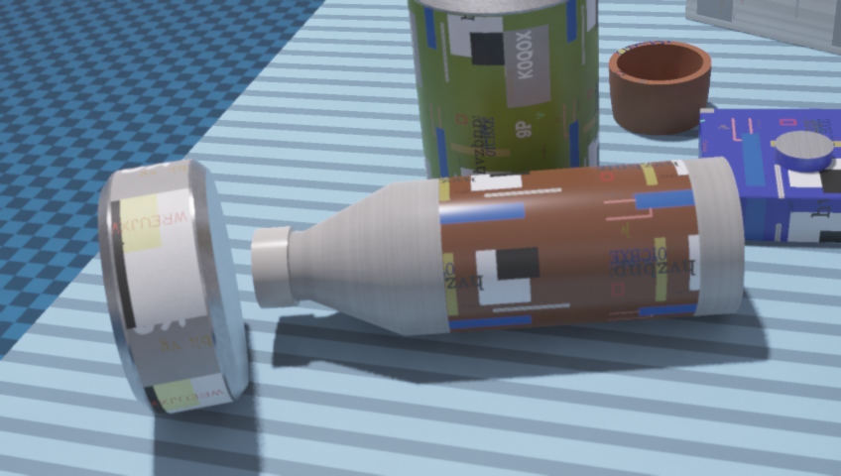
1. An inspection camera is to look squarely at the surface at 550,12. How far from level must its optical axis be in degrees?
approx. 0°
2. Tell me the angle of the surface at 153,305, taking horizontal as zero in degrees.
approx. 65°
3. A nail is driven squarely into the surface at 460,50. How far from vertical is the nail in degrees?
approx. 90°
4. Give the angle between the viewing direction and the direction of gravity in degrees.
approx. 56°
